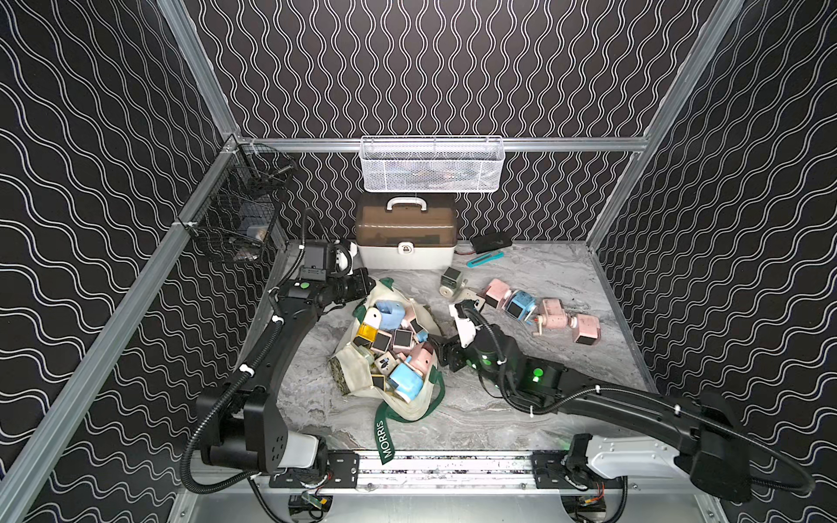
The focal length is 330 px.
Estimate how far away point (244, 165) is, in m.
0.96
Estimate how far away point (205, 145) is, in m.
0.83
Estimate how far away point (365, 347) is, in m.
0.84
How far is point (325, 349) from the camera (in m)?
0.96
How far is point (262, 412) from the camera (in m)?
0.41
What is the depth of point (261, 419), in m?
0.41
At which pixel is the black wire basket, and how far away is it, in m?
(232, 219), 0.953 m
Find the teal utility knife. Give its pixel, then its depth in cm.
(481, 259), 116.1 cm
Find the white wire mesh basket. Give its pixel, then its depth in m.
(445, 162), 0.612 m
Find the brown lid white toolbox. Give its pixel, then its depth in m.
(392, 232), 1.094 m
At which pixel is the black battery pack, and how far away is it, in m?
(486, 243), 1.201 m
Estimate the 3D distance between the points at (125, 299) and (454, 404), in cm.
74.3
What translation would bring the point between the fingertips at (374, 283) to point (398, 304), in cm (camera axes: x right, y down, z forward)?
5.5, 6.0, 7.4
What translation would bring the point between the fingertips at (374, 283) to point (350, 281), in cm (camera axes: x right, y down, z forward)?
-3.9, -0.7, -11.0
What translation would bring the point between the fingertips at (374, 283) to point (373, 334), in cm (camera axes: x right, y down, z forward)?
-0.2, 12.9, -0.6
